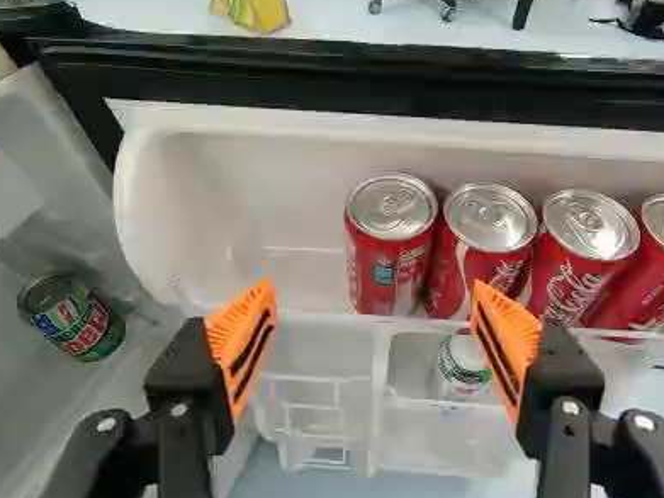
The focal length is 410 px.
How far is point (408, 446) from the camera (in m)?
0.64
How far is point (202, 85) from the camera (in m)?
0.22
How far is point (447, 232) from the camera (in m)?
0.23
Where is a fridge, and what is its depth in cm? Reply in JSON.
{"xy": [174, 170], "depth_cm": 25.0}
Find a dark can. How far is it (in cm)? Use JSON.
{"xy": [60, 306], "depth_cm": 42.5}
